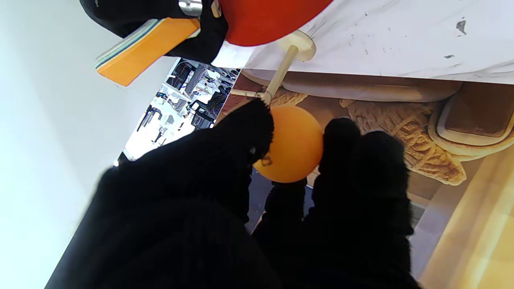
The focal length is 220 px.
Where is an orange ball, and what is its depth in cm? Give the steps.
Pixel: (291, 159)
Endpoints: (281, 182), (303, 109)
Span in pixels = √((303 - 281)² + (182 - 109)²) = 76 px
Real span ≈ 3.9 cm
Depth = focal length · real span / span in pixels = 220 · 3.9 / 76 = 11.3 cm
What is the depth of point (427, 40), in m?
0.303
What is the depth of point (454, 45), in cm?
29.3
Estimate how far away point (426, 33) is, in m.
0.291
